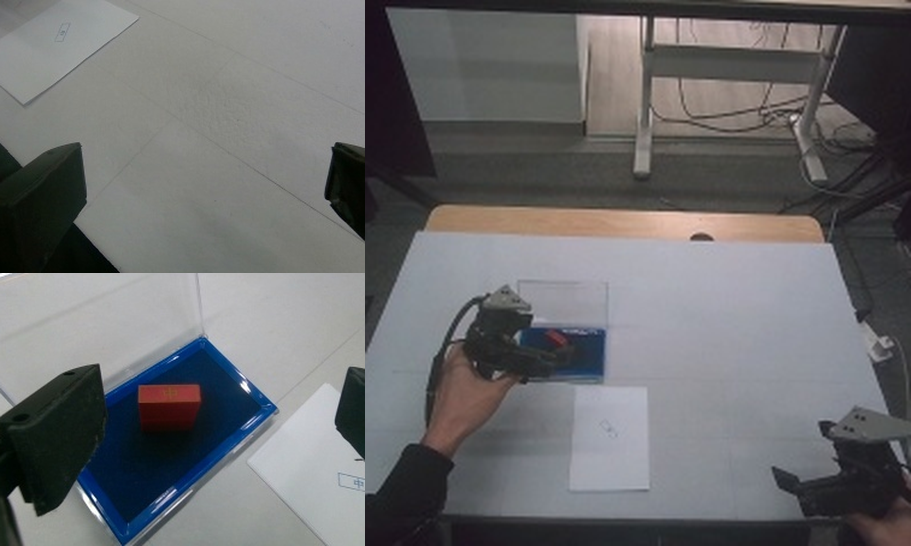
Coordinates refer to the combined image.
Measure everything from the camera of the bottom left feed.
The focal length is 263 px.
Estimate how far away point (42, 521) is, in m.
0.150
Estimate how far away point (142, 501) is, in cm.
15.0
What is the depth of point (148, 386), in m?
0.135
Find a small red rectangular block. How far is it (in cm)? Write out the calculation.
Pixel: (169, 405)
Edges: (139, 408), (200, 407)
Apparent span = sqrt((200 - 139)^2 + (408 - 407)^2) = 61 px
True span: about 3.3 cm
Distance from the camera = focal length * true span / apparent span = 263 * 3.3 / 61 = 14.2 cm
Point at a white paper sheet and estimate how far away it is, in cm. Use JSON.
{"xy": [321, 479], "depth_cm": 18.7}
